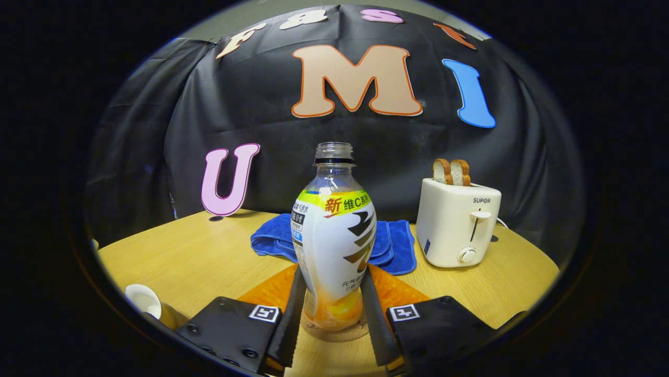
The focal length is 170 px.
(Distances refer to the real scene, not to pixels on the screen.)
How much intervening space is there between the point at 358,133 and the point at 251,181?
15.82 inches

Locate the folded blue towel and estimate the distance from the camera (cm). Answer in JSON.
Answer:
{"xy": [389, 246], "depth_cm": 28.6}

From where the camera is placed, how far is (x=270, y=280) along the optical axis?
0.327 ft

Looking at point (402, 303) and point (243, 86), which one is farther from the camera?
point (243, 86)

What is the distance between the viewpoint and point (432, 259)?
229 millimetres

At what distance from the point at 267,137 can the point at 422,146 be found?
0.463 metres

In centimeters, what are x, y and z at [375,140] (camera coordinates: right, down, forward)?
(10.6, -15.8, 41.9)

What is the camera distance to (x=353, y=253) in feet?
0.291

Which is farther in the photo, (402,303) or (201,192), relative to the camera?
(201,192)

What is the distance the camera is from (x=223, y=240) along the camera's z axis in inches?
12.43

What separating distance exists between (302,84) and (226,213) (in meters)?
0.533

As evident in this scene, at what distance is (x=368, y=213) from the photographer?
0.095 meters

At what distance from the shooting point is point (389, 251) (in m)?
0.277

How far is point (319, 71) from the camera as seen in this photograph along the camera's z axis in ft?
1.270

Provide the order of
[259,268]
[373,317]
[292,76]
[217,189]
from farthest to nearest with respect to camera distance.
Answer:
[217,189] → [292,76] → [259,268] → [373,317]

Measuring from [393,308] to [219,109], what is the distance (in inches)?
30.12

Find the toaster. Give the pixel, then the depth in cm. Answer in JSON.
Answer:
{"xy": [458, 225], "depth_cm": 19.6}

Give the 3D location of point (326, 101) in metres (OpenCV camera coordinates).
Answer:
(-0.024, -0.296, 0.417)

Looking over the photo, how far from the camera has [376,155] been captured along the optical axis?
43.1cm
